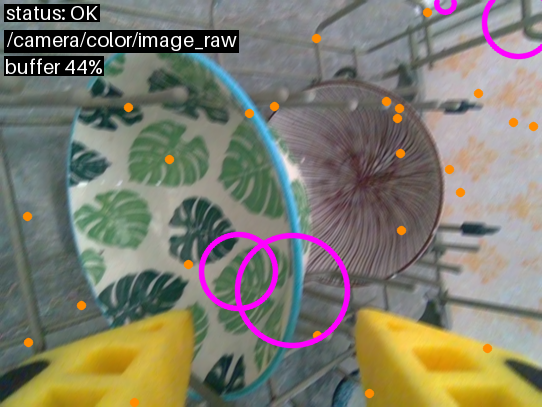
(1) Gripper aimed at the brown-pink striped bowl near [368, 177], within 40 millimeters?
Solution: No
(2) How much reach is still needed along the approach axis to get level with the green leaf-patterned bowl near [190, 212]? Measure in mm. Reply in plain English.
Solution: Moving straight along its axis, the tool tip reaches the level of the green leaf-patterned bowl near [190, 212] after 74 millimeters.
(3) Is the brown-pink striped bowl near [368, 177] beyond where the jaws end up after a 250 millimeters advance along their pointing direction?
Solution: No
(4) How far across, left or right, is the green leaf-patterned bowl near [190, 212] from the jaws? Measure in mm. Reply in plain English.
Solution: The left/right gap between the gripper fingers and the green leaf-patterned bowl near [190, 212] measures 41 millimeters left.
